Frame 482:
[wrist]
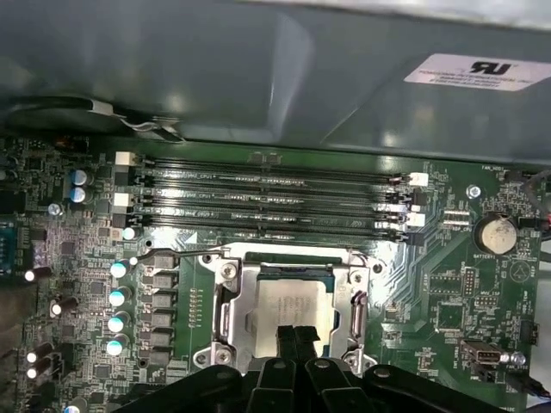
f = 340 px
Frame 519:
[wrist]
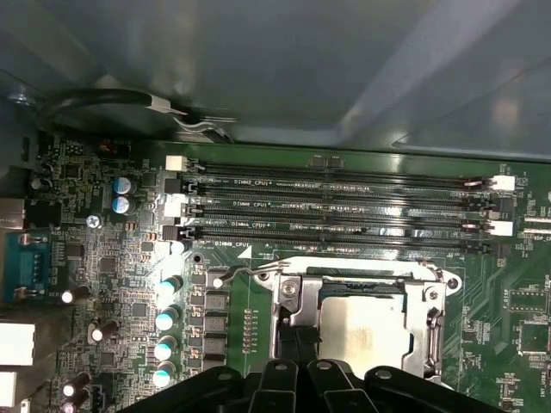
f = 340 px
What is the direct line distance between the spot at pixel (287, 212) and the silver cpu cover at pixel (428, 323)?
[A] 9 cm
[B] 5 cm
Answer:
A
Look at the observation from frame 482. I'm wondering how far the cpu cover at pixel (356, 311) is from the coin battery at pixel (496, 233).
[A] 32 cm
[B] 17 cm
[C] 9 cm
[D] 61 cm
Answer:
C
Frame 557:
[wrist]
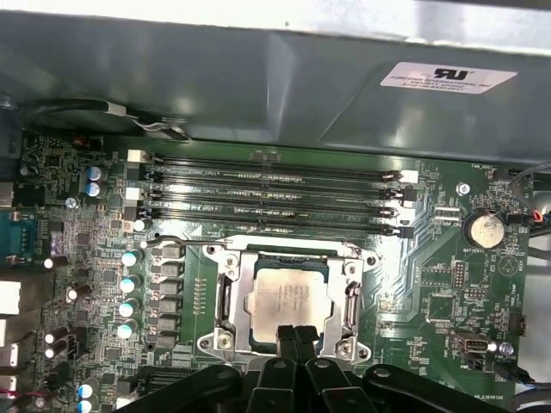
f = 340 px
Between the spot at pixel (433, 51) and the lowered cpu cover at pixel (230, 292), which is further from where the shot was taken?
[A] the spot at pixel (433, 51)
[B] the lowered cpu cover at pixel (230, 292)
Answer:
B
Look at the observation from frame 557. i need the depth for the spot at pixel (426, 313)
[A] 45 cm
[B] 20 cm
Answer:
B
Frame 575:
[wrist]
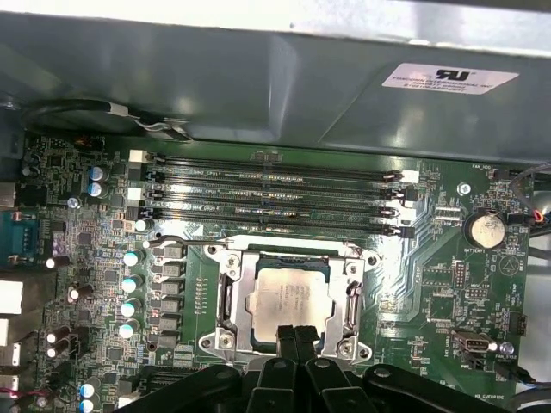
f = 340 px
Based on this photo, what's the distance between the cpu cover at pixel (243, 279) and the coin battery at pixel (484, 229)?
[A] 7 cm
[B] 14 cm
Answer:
B
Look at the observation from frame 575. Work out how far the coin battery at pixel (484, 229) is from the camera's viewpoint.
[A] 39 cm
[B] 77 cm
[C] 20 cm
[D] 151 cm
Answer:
C
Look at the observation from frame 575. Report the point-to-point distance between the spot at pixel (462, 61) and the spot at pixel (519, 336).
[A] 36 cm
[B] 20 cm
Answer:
B
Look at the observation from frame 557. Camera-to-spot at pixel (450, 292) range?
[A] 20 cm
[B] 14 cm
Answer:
A
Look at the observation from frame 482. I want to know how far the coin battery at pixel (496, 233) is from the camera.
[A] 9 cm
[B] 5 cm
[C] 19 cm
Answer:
C
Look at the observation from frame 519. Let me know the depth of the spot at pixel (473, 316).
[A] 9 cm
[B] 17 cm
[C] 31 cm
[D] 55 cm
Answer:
B
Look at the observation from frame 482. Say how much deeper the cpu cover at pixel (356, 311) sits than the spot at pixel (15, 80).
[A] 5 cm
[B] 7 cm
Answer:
B
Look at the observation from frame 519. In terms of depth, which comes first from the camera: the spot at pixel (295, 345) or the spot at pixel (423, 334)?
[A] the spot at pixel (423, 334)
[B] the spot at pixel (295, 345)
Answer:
B
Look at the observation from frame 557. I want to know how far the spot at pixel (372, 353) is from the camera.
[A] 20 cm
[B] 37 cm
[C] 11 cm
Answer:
A
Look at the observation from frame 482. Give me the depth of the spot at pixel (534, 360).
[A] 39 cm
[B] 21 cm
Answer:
B
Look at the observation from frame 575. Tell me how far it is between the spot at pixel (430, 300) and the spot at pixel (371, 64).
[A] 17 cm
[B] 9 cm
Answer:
A
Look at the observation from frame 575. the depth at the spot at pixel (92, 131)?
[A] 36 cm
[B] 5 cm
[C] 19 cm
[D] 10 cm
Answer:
C
